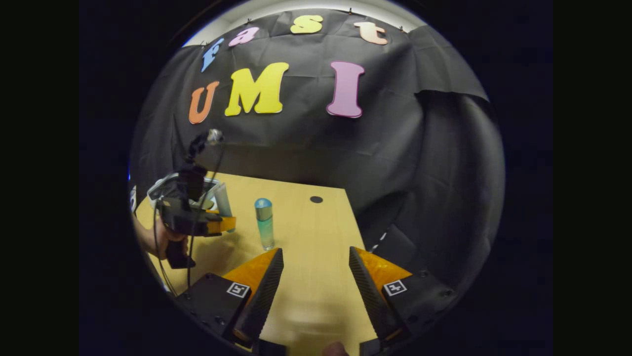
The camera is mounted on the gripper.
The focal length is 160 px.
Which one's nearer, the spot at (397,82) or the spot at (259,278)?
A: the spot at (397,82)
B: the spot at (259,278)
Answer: B
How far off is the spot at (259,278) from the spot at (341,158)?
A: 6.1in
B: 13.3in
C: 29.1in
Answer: C
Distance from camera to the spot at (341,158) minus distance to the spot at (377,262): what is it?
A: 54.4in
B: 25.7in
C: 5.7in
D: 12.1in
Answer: B
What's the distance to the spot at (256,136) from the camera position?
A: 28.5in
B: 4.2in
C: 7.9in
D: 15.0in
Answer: A
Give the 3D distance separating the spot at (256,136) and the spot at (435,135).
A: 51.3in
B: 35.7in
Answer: B
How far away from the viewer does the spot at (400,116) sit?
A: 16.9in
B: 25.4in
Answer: B
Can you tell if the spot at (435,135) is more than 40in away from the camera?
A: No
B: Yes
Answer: A
